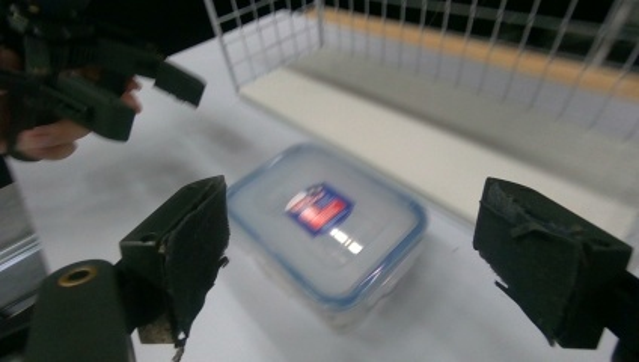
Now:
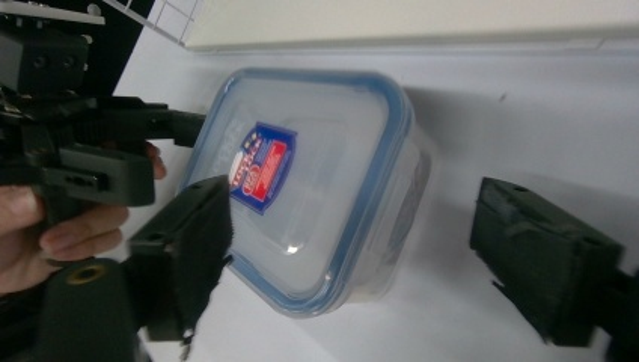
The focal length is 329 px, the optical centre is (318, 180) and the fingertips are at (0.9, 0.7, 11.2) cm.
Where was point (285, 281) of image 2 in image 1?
[320, 283]
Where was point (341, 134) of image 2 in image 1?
[384, 220]
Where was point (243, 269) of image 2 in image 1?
[286, 266]
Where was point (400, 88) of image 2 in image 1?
[428, 216]
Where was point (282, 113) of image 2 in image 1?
[344, 187]
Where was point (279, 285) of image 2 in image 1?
[313, 285]
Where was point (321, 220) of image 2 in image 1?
[359, 259]
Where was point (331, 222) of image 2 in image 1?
[365, 262]
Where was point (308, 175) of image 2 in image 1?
[355, 231]
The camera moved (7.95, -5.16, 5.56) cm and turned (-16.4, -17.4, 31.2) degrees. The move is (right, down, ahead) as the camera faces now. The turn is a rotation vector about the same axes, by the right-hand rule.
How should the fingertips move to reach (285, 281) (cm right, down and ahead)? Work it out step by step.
Same point in image 1: (320, 283)
Lens distortion: small
Without the rotation = (320, 283) rotated by (16.4, 17.4, -31.2) degrees = (447, 149)
Disparity in x = 447 - 285 = 162 px
Pixels from centre = 447 - 318 = 129 px
Depth = (focal length · move right - pixels from centre · move ahead) / disparity = (329 · 7.95 - 129 · 5.56) / 162 = (2615.55 - 717.24) / 162 = 1898.31 / 162 = 11.7 cm
Right of the camera = (x - centre x) · depth / focal length = (285 - 318) · 11.7 / 329 = -1.2 cm
Down from the camera = (y - centre y) · depth / focal length = (281 - 180) · 11.7 / 329 = 3.6 cm
Offset = (right, down, depth) - fingertips = (-1.2, 3.6, 11.7) - (0.9, 0.7, 11.2) = (-2.1, 2.9, 0.5) cm
Between the fingers? no
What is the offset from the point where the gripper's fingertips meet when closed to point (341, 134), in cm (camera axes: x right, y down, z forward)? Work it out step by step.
Same point in image 1: (384, 220)
Lens distortion: small
Without the rotation = (384, 220) rotated by (16.4, 17.4, -31.2) degrees = (483, 52)
Disparity in x = 483 - 341 = 142 px
Pixels from centre = 483 - 318 = 165 px
Depth = (focal length · move right - pixels from centre · move ahead) / disparity = (329 · 7.95 - 165 · 5.56) / 142 = (2615.55 - 917.4) / 142 = 1698.15 / 142 = 12.0 cm
Right of the camera = (x - centre x) · depth / focal length = (341 - 318) · 12.0 / 329 = 0.8 cm
Down from the camera = (y - centre y) · depth / focal length = (134 - 180) · 12.0 / 329 = -1.7 cm
Offset = (right, down, depth) - fingertips = (0.8, -1.7, 12.0) - (0.9, 0.7, 11.2) = (-0.1, -2.4, 0.8) cm
Between the fingers? no
